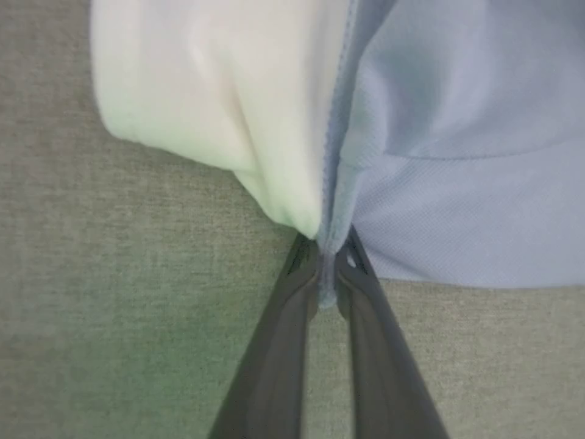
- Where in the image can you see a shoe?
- not in the image
